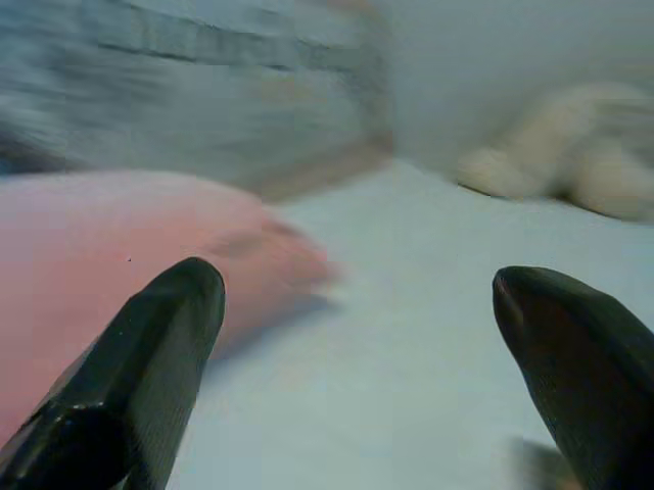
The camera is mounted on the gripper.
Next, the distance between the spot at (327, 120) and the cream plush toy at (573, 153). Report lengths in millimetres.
About 557mm

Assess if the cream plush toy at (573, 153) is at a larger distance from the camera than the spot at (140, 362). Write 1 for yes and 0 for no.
1

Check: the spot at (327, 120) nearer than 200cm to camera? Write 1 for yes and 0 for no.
1

